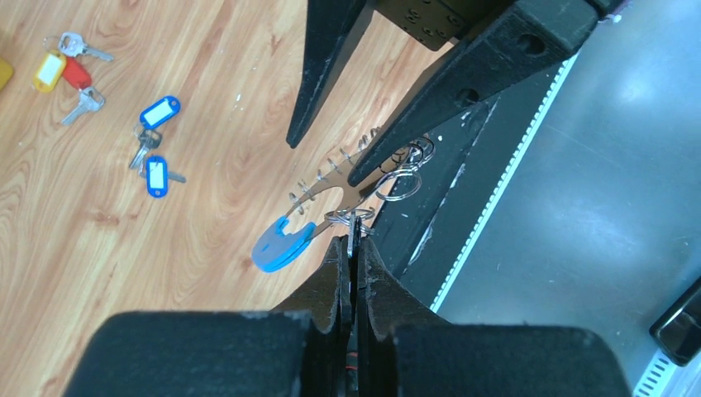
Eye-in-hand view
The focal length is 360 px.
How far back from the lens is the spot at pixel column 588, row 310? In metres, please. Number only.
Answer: 0.501
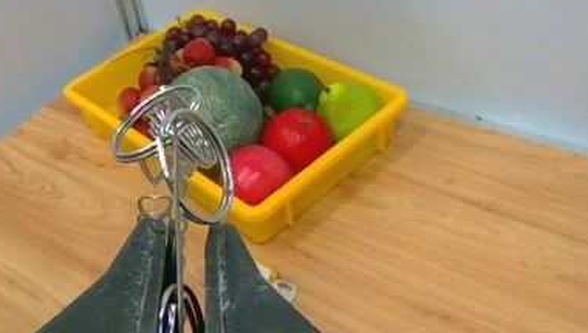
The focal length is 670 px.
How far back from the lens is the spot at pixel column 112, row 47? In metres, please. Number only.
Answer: 1.068
